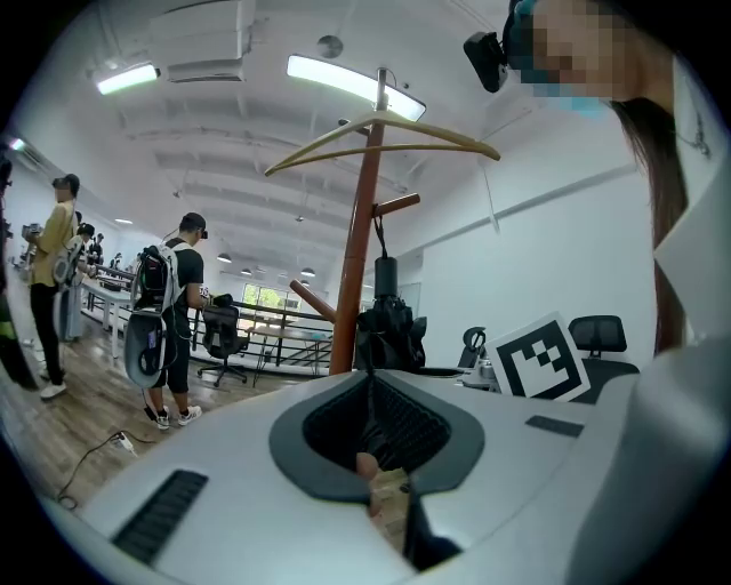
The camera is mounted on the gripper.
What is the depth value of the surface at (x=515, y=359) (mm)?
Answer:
90 millimeters.
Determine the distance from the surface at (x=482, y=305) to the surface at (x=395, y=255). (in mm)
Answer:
Somewhere around 1777 millimeters.
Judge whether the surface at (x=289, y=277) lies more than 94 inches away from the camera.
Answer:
yes
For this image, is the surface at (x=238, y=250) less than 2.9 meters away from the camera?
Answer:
no
